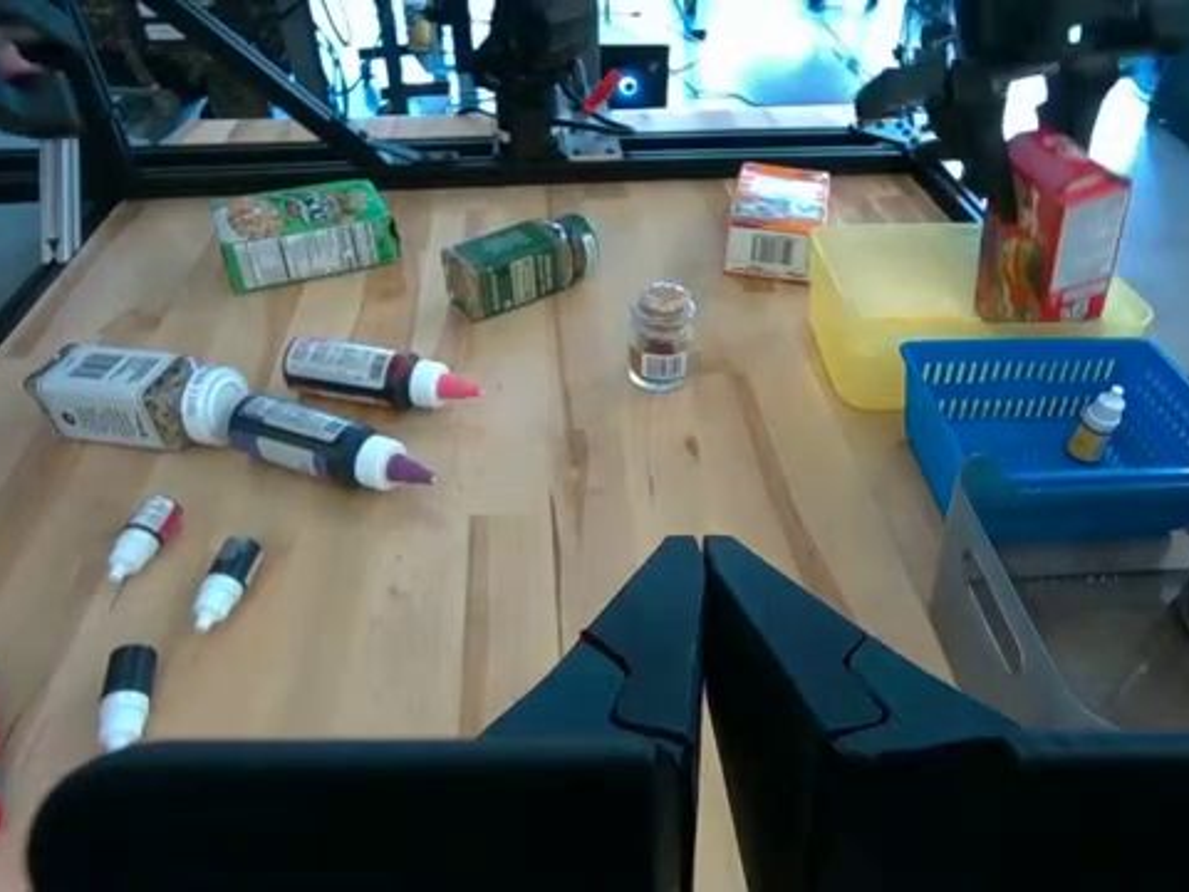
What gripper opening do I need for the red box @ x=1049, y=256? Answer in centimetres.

Something like 7.6 cm.

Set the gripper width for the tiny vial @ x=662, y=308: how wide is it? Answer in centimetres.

Roughly 3.8 cm.

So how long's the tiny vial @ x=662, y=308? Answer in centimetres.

Maybe 6.6 cm.

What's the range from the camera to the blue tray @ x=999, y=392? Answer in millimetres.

473 mm.

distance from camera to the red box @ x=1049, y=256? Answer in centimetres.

Its depth is about 44.7 cm.

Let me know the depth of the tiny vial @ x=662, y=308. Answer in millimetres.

Roughly 482 mm.

